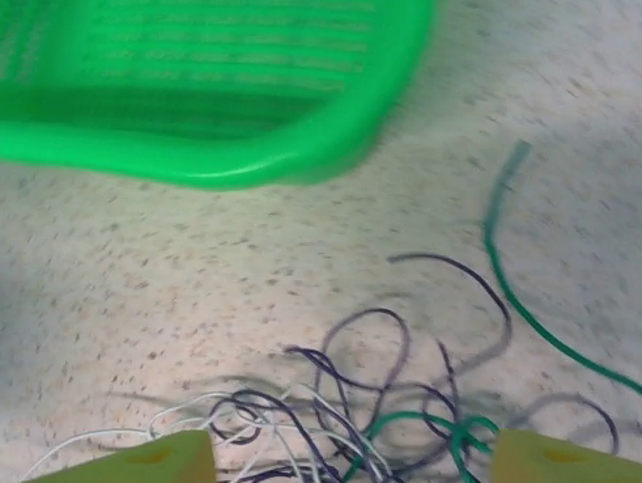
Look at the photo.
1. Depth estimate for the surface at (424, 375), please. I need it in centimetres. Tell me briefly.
The z-distance from the camera to the surface at (424, 375) is 21.7 centimetres.
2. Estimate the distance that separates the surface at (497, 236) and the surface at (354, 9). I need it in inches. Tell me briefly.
The distance from the surface at (497, 236) to the surface at (354, 9) is 5.5 inches.
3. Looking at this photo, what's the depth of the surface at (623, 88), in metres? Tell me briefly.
The camera is separated from the surface at (623, 88) by 0.225 metres.
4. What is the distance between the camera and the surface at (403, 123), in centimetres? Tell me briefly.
In camera coordinates, the surface at (403, 123) has a depth of 24.9 centimetres.
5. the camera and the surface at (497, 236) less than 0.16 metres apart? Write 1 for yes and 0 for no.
0
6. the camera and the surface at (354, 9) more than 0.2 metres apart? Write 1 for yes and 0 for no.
1
